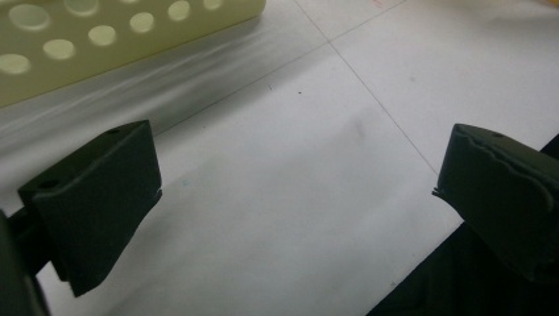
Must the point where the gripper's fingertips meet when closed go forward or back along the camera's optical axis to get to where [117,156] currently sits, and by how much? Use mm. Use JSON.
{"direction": "back", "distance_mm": 40}

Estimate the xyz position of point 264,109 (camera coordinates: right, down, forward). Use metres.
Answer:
(-0.007, -0.022, 0.131)

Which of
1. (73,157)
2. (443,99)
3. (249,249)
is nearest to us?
(73,157)

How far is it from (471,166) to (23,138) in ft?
0.508

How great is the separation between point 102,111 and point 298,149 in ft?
0.279

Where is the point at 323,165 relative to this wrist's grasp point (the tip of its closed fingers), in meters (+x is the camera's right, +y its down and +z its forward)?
(0.015, 0.008, 0.020)

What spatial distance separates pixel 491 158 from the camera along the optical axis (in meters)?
0.066

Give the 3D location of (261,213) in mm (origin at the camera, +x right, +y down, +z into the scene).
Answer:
(-7, 23, 117)

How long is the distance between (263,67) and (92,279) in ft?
0.356

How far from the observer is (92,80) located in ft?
0.402

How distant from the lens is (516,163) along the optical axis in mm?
61

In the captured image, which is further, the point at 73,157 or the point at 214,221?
the point at 214,221

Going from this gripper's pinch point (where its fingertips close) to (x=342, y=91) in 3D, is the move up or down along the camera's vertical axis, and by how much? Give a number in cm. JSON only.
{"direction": "up", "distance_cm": 2.8}

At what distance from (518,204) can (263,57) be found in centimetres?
11.5

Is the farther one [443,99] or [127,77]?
[443,99]

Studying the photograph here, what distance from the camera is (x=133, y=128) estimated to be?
75 mm

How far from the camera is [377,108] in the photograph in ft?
0.462

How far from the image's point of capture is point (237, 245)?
112 millimetres

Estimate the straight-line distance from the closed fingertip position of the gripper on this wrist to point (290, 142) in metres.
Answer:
0.021

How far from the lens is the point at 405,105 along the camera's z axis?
0.472 feet

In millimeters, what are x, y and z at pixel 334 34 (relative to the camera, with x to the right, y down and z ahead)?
(29, -65, 151)

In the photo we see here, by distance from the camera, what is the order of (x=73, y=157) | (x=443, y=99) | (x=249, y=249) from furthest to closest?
(x=443, y=99) → (x=249, y=249) → (x=73, y=157)

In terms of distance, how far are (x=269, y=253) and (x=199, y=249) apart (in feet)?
0.088

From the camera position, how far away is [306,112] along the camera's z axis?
0.134 metres

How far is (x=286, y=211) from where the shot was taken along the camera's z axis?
11.9 centimetres

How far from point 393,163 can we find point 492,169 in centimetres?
6.7

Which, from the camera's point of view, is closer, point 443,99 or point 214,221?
point 214,221
